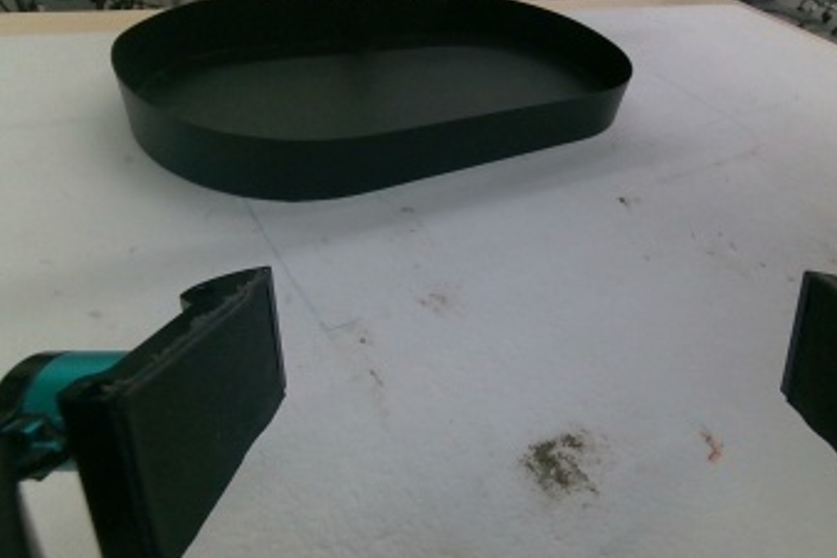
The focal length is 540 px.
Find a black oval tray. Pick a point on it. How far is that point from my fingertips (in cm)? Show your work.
Where the fingertips would meet: at (524, 297), depth ≈ 11.4 cm
Black oval tray: at (307, 97), depth ≈ 30.2 cm
Forward = object depth - fingertip depth = 30.2 - 11.4 = 18.8 cm
Right of the fingertips ≈ -10.7 cm
Down from the fingertips ≈ -10.0 cm
Straight-line distance = sqrt(forward^2 + right^2 + down^2) = sqrt(18.8^2 + (-10.7)^2 + (-10.0)^2) = 23.8 cm
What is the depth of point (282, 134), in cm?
27.3
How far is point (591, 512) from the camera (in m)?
0.157
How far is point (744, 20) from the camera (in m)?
0.740
